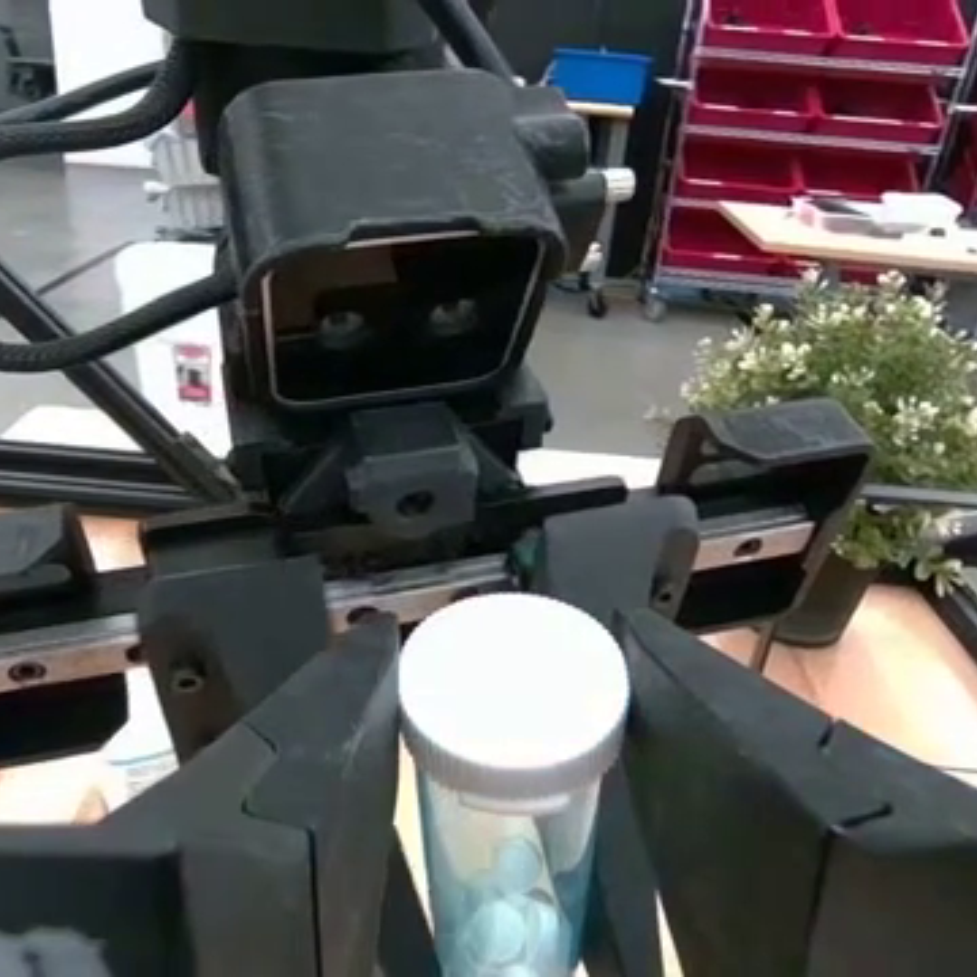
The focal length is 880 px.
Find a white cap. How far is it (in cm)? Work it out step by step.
Position in the image: (511, 663)
Endpoints: (514, 595), (514, 799)
Span in pixels = 799 - 595 = 204 px
Actual span ~ 2.5 cm
Depth = focal length * actual span / span in pixels = 880 * 2.5 / 204 = 10.8 cm
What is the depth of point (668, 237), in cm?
367.4
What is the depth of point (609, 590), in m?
0.15
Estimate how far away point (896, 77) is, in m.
3.40
